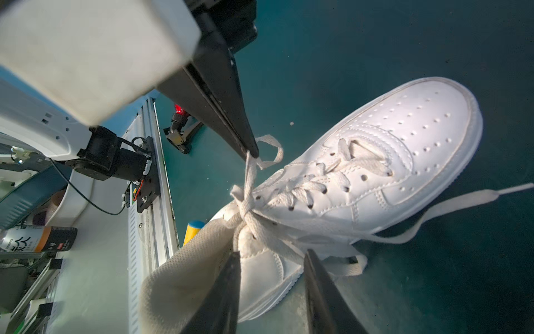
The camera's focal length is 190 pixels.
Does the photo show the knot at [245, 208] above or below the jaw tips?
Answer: above
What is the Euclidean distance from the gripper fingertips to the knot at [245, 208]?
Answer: 3.2 cm
